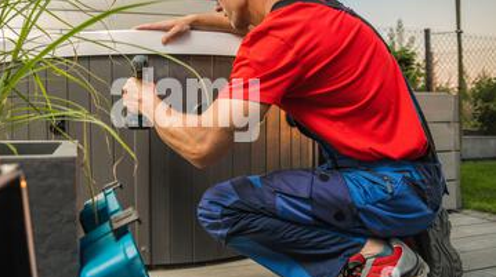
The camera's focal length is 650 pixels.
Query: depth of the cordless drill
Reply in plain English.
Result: Measured from the camera, the cordless drill is 1.59 m away.
